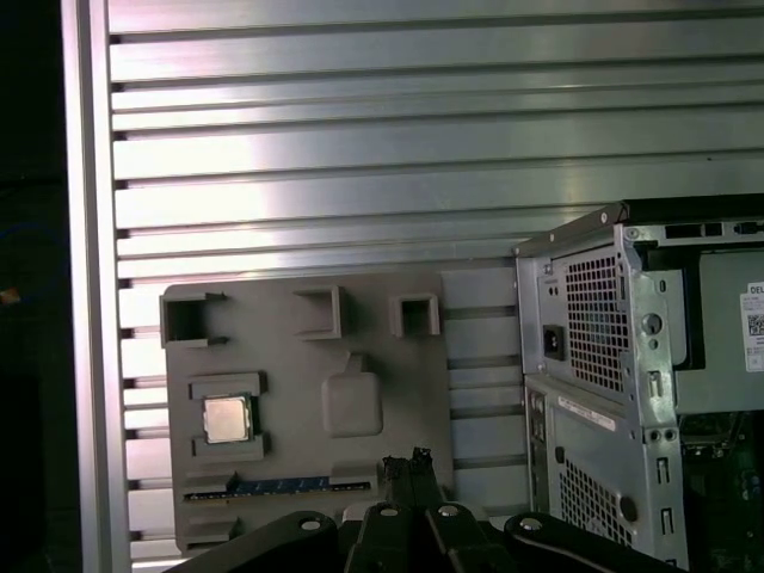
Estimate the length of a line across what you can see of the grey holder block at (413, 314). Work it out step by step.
True size ≈ 3.4 cm
Opposite edges: (391, 316), (438, 313)
Size in pixels = √((438 - 391)² + (316 - 313)²) = 47 px
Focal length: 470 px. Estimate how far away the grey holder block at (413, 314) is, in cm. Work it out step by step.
Distance = focal length · true size / size in pixels = 470 · 3.4 / 47 = 34.0 cm
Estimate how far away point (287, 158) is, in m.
0.38
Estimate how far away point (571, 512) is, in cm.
29.3
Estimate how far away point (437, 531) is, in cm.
10.1
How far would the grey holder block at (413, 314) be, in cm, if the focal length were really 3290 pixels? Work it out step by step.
Distance = focal length · true size / size in pixels = 3290 · 3.4 / 47 = 238.0 cm
